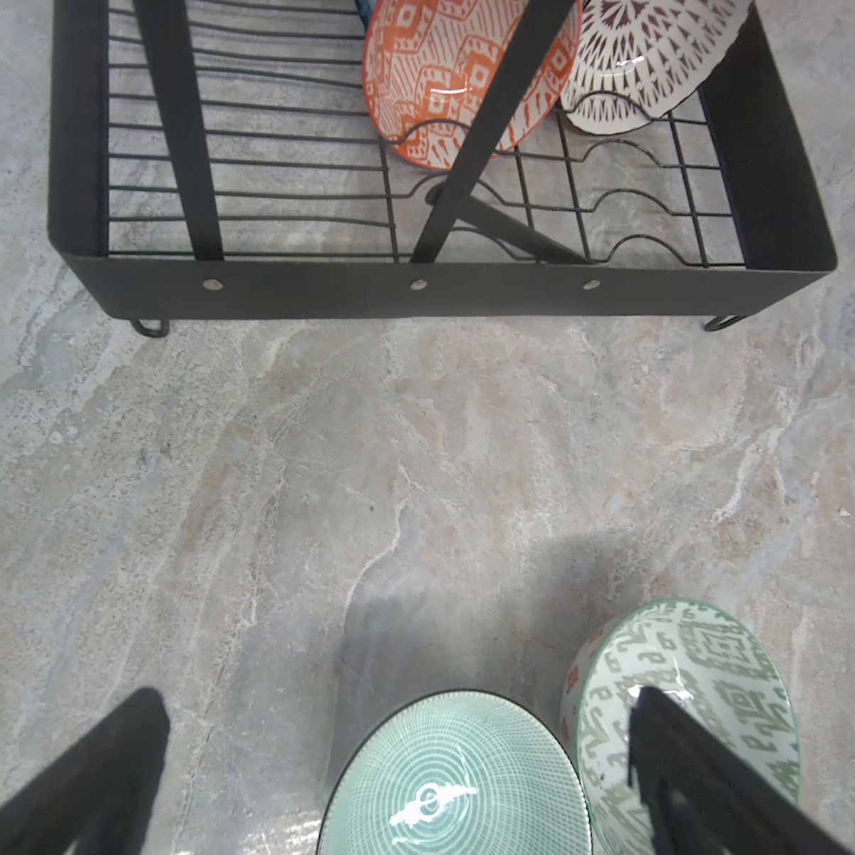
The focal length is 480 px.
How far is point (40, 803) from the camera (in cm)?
6.5
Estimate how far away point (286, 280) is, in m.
0.217
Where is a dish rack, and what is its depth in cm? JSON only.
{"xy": [236, 200], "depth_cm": 28.4}
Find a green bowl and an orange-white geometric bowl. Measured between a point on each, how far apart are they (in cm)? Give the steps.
Green bowl: pixel (459, 779), depth ≈ 22.4 cm
Orange-white geometric bowl: pixel (435, 43), depth ≈ 28.6 cm
Difference across the image ≈ 37.0 cm
Depth difference = 28.6 - 22.4 = 6.2 cm
Straight-line distance = sqrt(difference across the image^2 + depth difference^2) = sqrt(37.0^2 + 6.2^2) = 37.5 cm
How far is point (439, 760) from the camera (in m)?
0.222
